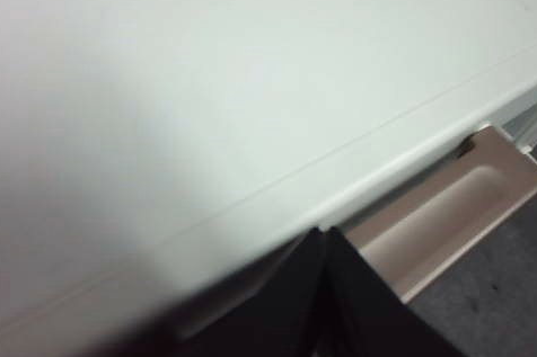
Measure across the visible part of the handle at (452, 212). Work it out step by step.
Actual size ≈ 2.2 cm
Edges: (425, 180), (477, 241)
Apparent size = sqrt((477 - 425)^2 + (241 - 180)^2) = 80 px
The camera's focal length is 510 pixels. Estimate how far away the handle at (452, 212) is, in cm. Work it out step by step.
Depth = focal length * actual size / apparent size = 510 * 2.2 / 80 = 14.0 cm
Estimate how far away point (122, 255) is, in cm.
10.9
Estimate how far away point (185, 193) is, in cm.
12.0
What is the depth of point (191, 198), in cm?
12.0
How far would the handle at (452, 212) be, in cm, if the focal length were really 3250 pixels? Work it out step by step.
Depth = focal length * actual size / apparent size = 3250 * 2.2 / 80 = 89.4 cm
